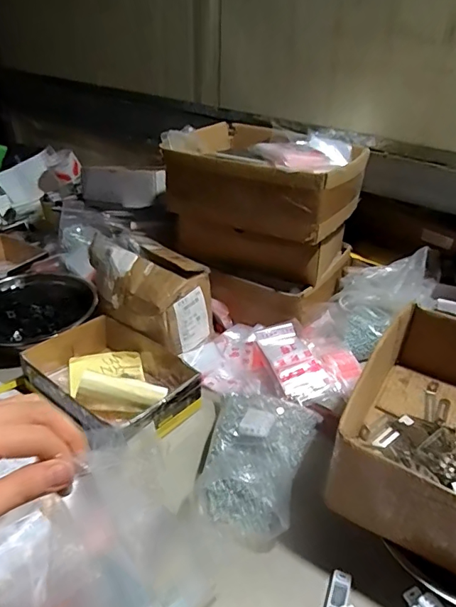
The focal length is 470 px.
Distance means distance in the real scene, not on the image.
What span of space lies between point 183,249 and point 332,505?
577 mm

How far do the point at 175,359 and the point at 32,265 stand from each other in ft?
1.268

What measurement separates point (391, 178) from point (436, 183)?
8.2 cm

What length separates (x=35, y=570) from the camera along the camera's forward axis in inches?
20.41

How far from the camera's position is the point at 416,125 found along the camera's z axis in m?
0.866

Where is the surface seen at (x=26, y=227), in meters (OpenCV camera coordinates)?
(-0.569, -0.214, 1.329)

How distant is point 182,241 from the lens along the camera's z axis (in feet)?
3.079

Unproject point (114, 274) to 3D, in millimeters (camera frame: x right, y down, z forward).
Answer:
(-199, -50, 819)

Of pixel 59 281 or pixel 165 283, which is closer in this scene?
pixel 165 283

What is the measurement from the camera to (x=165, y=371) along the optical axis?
80.5 centimetres

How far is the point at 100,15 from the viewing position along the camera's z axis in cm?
128.5

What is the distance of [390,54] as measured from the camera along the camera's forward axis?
0.819 m

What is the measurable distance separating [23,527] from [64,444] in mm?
313

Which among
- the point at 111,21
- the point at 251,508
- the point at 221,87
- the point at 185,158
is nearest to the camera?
the point at 251,508

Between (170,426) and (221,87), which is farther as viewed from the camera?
(221,87)

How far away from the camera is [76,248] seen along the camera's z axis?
98.4 cm

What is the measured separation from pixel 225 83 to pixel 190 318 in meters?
0.616

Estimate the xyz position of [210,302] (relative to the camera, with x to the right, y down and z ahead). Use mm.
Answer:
(-33, -2, 882)

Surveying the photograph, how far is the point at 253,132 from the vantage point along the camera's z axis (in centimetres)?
99.1

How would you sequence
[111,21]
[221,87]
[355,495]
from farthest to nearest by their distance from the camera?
[111,21], [221,87], [355,495]

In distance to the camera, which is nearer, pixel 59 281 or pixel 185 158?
pixel 185 158

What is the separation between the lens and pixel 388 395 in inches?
27.41

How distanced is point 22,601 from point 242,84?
1.048m
